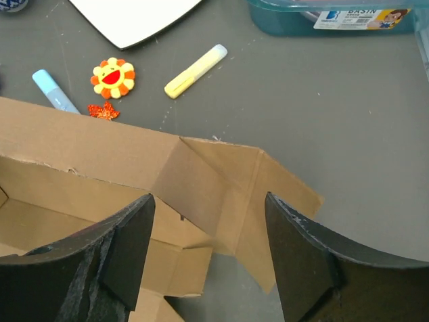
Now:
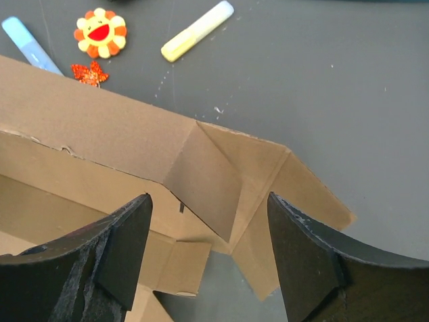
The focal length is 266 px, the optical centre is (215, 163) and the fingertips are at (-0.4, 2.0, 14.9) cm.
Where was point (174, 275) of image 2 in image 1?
[182, 280]
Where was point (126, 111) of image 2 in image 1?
[120, 134]
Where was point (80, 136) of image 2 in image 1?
[83, 158]
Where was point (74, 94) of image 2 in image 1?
[78, 125]
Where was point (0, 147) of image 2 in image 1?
[21, 176]
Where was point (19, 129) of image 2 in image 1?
[34, 158]
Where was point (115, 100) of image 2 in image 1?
[111, 126]
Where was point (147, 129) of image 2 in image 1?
[137, 147]
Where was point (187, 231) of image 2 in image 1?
[190, 238]
